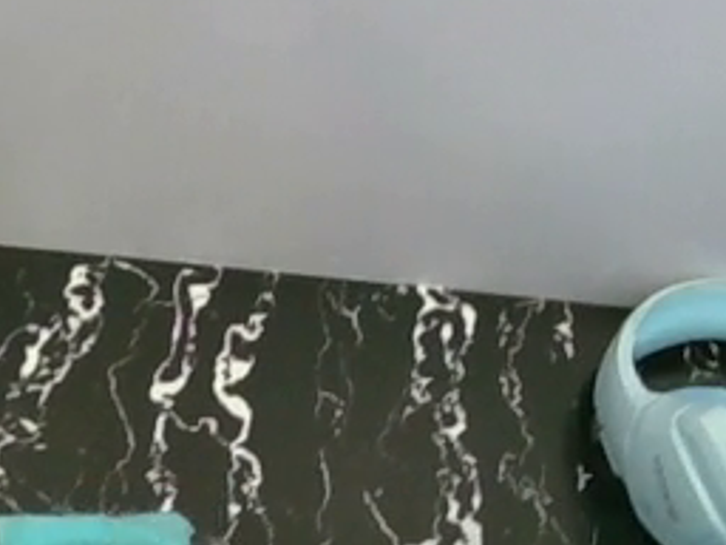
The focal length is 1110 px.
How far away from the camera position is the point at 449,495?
2.199 ft

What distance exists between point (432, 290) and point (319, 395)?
0.373ft

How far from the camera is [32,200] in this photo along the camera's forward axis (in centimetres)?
69.1

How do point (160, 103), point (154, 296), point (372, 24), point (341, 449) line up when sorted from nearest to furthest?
1. point (372, 24)
2. point (160, 103)
3. point (341, 449)
4. point (154, 296)

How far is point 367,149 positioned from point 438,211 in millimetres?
70

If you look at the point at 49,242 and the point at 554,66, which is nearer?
the point at 554,66

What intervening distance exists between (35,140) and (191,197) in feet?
0.330

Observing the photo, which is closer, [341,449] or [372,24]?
[372,24]

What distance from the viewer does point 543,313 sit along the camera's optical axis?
76.1 centimetres

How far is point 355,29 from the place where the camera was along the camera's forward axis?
1.904 feet

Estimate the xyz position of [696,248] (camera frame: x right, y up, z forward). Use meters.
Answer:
(0.202, 0.012, 0.721)

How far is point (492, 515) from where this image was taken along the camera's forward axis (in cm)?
66.7

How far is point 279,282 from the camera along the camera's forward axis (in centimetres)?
74.5

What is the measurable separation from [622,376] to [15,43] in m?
0.393

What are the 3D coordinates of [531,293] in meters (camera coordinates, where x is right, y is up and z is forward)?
(0.110, -0.016, 0.764)

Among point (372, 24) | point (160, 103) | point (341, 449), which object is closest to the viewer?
point (372, 24)

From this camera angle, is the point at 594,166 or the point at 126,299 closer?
the point at 594,166

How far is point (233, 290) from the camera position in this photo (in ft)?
2.412

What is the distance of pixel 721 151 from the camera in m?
0.653

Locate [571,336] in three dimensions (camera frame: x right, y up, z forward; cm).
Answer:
(13.5, -4.4, 75.3)

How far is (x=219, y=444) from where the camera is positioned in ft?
2.191

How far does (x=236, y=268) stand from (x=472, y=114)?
20.1 centimetres
